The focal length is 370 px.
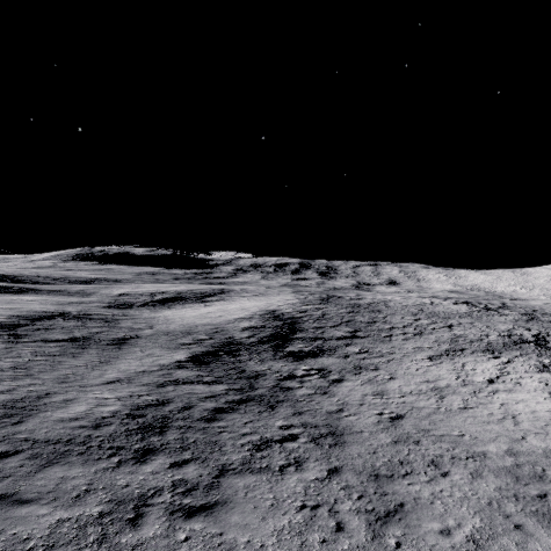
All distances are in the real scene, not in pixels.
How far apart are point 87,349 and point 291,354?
11758 millimetres

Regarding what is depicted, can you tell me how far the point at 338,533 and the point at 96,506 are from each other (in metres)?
4.89

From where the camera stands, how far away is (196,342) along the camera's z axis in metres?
24.1

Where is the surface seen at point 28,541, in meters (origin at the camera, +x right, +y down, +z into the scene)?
(-4.25, 4.55, 6.44)

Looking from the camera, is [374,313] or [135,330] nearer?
[135,330]

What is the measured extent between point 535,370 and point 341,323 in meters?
13.7

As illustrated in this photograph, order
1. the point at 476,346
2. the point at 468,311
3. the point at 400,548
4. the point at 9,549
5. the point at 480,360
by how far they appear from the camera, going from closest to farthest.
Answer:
the point at 9,549 < the point at 400,548 < the point at 480,360 < the point at 476,346 < the point at 468,311

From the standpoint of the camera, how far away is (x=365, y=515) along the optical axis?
867cm

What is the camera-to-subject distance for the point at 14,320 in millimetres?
24351

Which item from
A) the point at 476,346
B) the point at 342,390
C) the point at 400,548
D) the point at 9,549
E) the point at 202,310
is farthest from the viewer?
the point at 202,310

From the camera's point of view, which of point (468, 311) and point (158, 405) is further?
point (468, 311)

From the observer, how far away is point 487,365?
2395cm

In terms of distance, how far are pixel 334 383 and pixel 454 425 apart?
5.58m

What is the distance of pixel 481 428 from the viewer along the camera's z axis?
1472 centimetres

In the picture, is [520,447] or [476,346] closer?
[520,447]

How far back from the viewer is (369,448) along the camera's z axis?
1225 cm

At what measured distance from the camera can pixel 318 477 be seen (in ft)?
32.9

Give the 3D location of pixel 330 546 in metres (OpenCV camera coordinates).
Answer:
(1.00, 5.15, 7.50)

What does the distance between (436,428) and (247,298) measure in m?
33.8

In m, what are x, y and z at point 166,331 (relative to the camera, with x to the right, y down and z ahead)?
(-7.84, 4.00, 26.35)

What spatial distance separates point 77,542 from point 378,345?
23123 mm

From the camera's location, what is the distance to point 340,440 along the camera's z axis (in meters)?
12.6

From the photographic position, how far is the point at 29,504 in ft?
24.1
